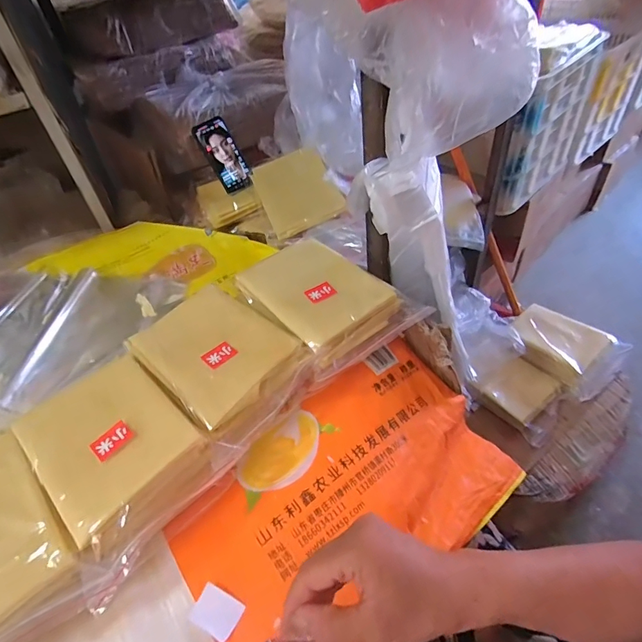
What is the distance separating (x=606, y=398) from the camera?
3.192 feet

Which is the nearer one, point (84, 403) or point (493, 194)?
point (84, 403)

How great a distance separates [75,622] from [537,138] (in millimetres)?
1258

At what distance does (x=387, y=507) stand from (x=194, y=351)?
31.1 cm

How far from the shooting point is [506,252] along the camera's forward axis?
1.25m

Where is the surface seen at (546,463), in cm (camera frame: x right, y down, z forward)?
(48.9, 30.8, 87.4)

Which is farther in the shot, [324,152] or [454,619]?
[324,152]

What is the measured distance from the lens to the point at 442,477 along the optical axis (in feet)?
1.76

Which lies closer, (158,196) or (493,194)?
(493,194)

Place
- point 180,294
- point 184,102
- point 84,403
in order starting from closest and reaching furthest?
point 84,403 < point 180,294 < point 184,102

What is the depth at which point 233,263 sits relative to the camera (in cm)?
79.8

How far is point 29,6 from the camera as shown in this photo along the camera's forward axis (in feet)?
3.30

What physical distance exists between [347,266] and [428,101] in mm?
286

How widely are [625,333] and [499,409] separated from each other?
3.206 ft

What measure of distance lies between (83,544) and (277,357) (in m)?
0.27

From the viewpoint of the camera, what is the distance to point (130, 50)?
41.91 inches

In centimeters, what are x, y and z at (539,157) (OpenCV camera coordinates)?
(59.3, -44.4, 109.7)

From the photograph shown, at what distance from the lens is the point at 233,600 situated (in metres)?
0.41

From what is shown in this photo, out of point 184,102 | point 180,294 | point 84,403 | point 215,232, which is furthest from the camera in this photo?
point 184,102

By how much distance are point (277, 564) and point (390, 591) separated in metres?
0.23

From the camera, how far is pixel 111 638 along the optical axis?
1.272 feet

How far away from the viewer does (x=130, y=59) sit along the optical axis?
1052mm

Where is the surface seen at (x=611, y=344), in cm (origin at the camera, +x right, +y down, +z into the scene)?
(69.7, 5.6, 96.9)
